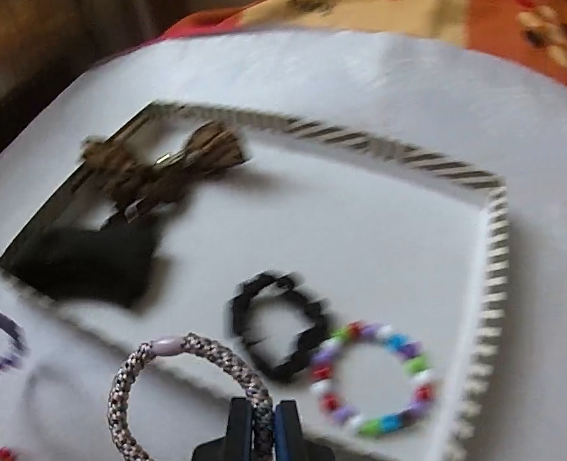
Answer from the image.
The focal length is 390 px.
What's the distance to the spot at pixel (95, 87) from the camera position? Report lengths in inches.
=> about 17.9 in
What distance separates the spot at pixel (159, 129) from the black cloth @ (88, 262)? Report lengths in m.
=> about 0.189 m
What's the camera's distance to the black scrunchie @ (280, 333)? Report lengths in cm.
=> about 22.8 cm
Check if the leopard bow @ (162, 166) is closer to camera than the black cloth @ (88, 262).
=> no
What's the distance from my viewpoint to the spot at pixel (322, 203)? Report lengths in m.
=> about 0.300 m
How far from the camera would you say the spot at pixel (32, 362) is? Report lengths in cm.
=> about 21.9 cm
